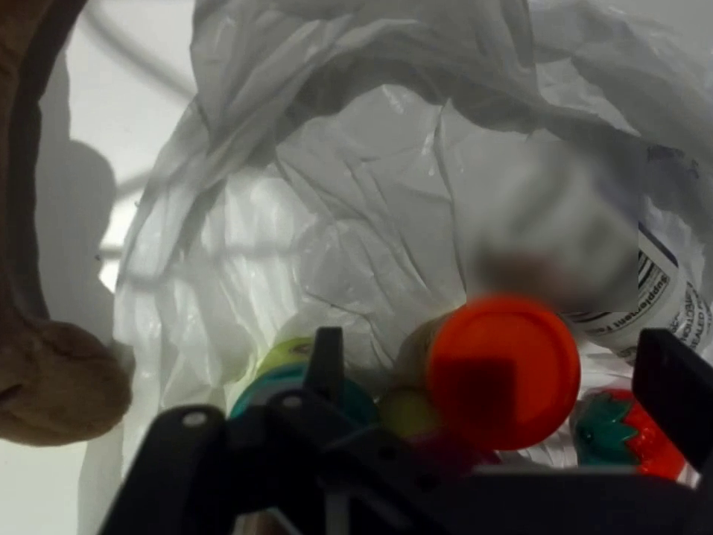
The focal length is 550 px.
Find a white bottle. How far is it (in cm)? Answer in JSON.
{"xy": [566, 241], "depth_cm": 18.4}
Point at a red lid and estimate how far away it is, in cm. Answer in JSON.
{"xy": [503, 369], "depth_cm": 17.5}
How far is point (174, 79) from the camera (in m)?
0.196
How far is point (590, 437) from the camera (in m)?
0.230
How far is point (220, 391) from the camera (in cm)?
20.2
